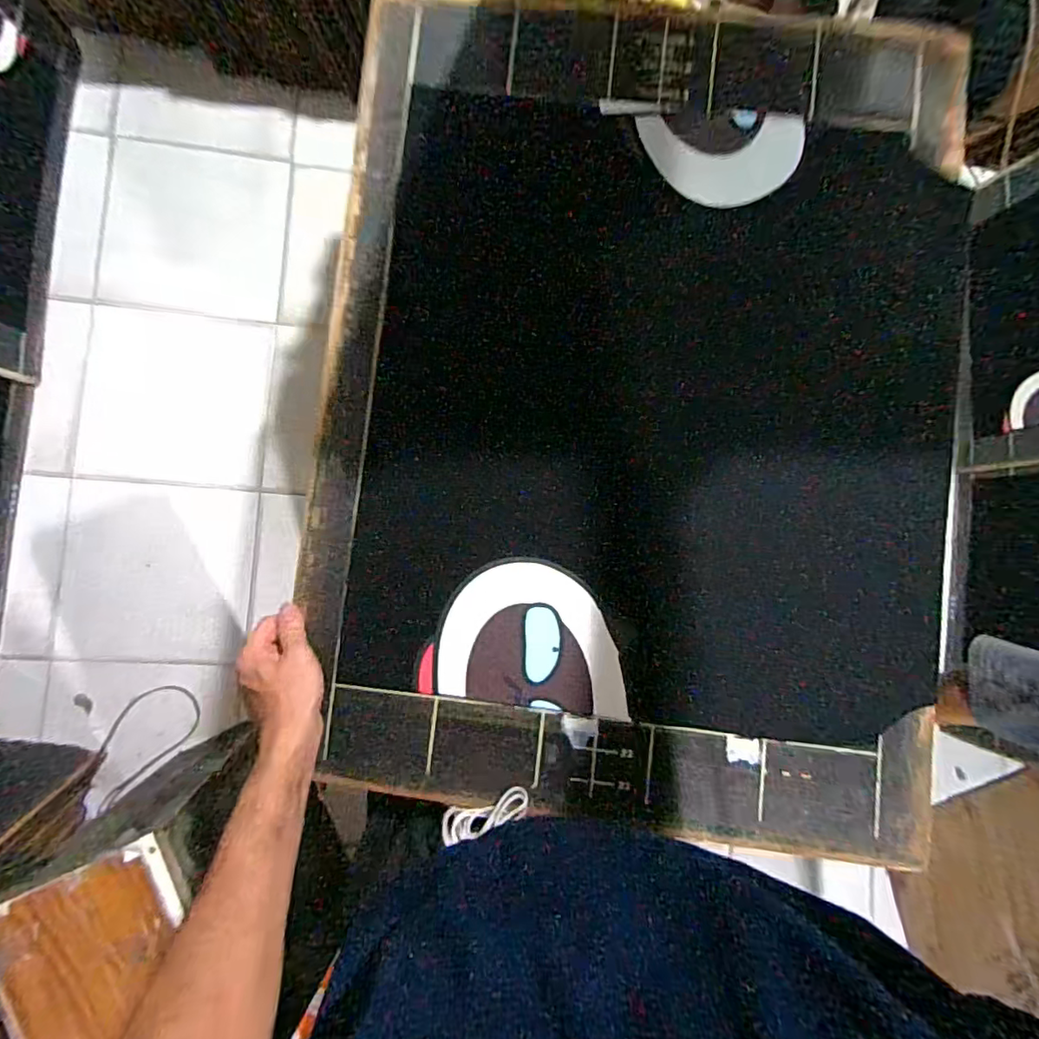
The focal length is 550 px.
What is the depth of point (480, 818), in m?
0.471
